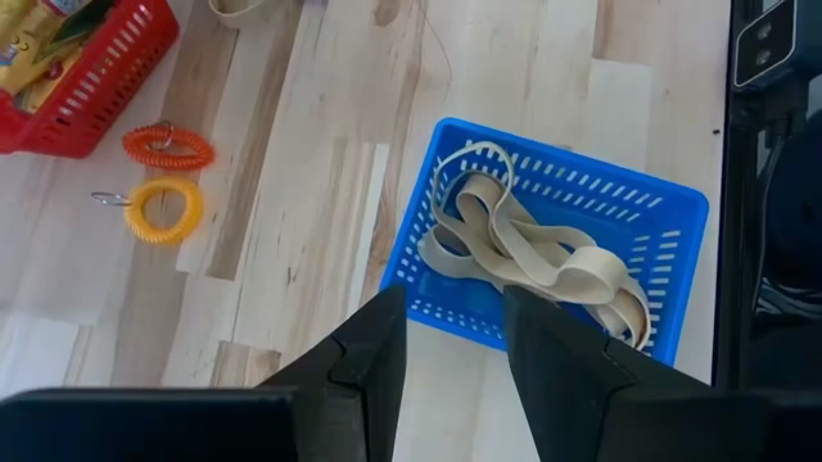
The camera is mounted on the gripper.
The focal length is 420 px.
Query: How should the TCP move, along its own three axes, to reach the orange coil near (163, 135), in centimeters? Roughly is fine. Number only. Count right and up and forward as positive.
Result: -19, +2, +21
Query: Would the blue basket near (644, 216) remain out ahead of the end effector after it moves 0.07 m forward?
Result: yes
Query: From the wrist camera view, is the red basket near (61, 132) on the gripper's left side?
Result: yes
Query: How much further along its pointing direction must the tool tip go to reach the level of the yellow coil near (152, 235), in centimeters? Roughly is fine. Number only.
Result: 17
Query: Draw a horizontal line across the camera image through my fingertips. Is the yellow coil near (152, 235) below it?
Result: no
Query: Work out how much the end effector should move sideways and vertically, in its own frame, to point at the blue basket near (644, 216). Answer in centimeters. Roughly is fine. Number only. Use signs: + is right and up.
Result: +13, -2
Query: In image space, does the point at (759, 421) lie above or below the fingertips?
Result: below
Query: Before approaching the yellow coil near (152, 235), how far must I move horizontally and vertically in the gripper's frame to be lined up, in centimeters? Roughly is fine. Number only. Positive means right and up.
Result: -19, -4
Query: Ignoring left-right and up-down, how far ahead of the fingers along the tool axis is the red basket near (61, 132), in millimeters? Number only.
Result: 182
